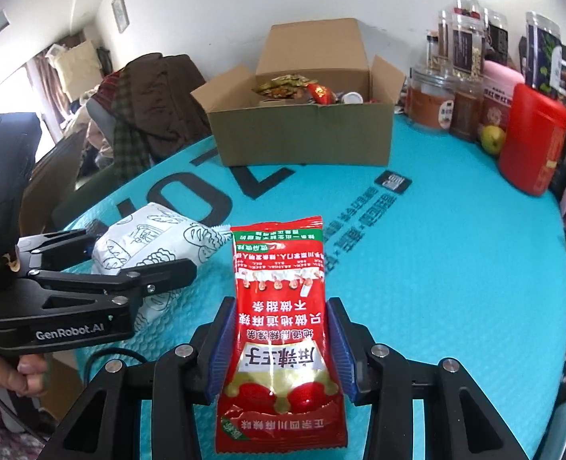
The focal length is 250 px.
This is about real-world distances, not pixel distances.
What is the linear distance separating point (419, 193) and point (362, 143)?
9.0 centimetres

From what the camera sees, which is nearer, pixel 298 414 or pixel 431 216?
pixel 298 414

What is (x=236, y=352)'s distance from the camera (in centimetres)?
10.2

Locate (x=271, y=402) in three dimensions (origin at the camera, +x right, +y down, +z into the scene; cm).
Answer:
(-0.5, 7.3, 8.6)

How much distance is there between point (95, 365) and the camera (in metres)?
0.149

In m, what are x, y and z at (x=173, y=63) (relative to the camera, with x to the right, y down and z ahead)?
(-0.418, -0.644, 0.718)

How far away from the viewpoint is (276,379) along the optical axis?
0.093 meters

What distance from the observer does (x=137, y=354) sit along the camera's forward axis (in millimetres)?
160

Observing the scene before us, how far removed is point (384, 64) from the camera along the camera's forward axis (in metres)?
0.293

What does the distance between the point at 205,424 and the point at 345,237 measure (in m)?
0.193

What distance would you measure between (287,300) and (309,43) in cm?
55.6

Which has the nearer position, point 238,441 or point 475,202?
point 238,441

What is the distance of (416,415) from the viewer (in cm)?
10.7

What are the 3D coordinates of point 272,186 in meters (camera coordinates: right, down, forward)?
(-0.013, -0.052, 0.291)

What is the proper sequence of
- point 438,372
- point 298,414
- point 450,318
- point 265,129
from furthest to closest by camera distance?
point 265,129 → point 450,318 → point 298,414 → point 438,372

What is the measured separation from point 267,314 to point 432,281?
0.145 meters

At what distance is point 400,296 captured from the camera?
0.172m

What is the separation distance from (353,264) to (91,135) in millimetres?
1794

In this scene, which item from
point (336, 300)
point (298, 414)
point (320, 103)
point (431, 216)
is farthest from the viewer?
point (320, 103)

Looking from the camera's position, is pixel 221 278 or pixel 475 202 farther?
pixel 475 202

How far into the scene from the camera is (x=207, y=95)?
29.4 centimetres

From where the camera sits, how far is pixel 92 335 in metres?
0.075

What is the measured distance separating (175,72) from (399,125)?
81.4 cm
